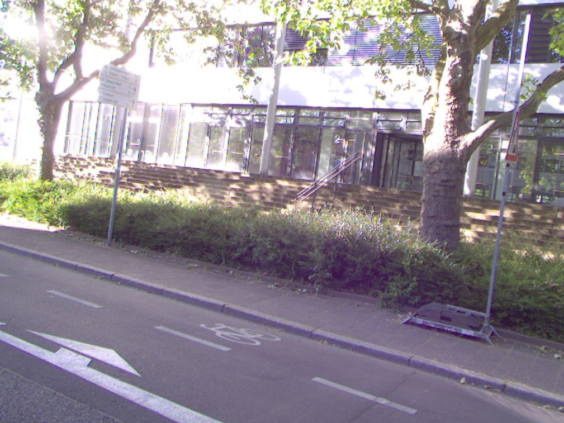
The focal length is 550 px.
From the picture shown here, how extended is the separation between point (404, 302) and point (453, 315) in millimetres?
1065

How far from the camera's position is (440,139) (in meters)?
8.76

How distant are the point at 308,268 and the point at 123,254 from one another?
381 cm

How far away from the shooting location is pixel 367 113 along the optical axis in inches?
924

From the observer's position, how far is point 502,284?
7.90m

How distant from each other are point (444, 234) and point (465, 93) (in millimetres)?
2156

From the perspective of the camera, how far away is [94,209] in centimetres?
1235

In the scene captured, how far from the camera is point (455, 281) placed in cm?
808

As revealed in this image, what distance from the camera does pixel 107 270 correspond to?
9.04 m

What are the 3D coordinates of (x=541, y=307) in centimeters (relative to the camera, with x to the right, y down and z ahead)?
(345, 122, 739)

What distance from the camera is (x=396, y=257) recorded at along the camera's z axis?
862 centimetres

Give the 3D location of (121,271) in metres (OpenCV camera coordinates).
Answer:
(-2.65, 0.95, 9.09)

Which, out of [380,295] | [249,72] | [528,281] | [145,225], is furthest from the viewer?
[249,72]

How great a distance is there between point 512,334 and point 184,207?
792 cm

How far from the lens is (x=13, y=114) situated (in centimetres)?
3556

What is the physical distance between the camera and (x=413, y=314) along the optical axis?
812cm

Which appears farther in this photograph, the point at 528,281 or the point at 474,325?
the point at 528,281

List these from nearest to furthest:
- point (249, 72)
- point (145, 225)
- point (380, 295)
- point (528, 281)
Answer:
1. point (528, 281)
2. point (380, 295)
3. point (145, 225)
4. point (249, 72)

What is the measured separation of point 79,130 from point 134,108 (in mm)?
24147

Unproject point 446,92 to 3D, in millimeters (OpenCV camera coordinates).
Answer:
(2595, -1805, 8665)

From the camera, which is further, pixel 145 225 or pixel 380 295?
pixel 145 225

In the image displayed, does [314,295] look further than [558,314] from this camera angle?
Yes

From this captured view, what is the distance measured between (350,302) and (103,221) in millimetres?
6079
